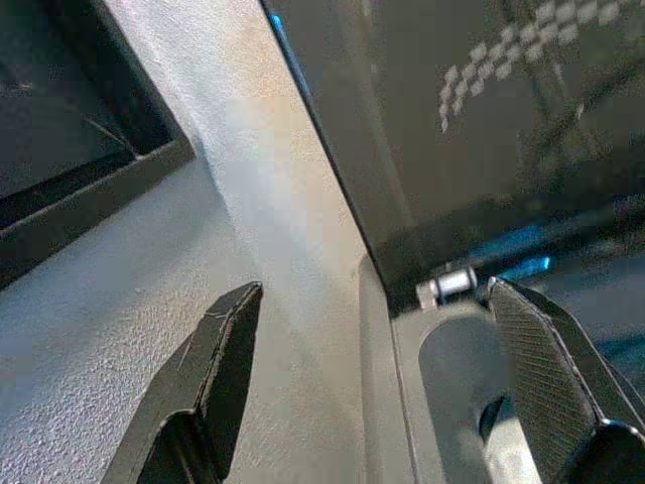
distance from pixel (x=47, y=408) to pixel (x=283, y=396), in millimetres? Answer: About 290 millimetres
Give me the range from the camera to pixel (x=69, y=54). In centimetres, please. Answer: About 39.5 centimetres
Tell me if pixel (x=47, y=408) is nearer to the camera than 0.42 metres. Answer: Yes
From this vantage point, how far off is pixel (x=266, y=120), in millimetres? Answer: About 499 millimetres
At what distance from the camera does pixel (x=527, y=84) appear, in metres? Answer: About 0.281 metres
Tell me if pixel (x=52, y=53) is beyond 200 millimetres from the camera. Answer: Yes
